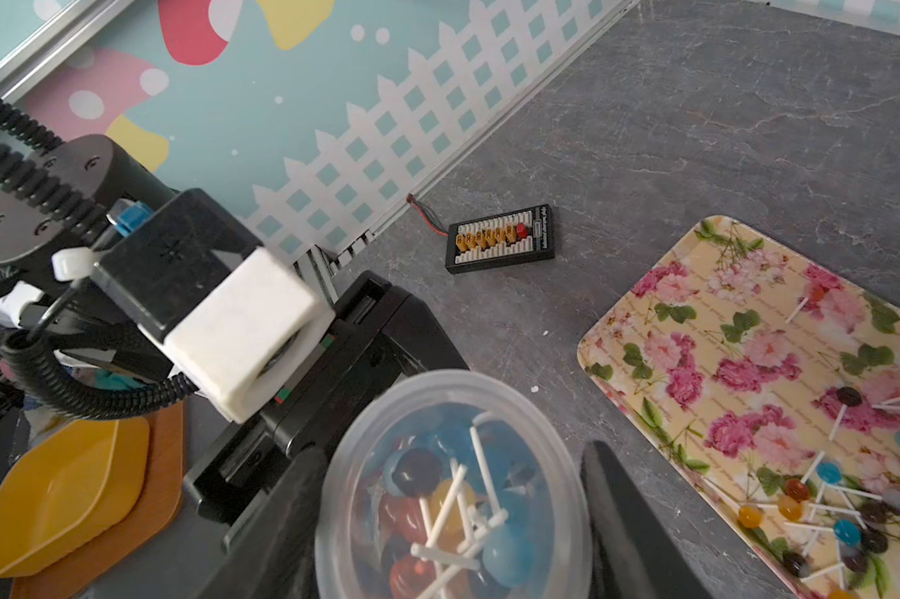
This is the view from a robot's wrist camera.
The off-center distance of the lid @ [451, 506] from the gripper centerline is 0.1 centimetres right.
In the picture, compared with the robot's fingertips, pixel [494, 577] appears lower.
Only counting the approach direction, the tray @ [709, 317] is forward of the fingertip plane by 28.7 centimetres.
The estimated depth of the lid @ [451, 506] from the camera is 8.8 centimetres.
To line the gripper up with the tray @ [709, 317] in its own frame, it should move 25.5 centimetres right and 16.8 centimetres down.
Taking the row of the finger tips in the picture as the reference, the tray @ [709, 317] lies above it.
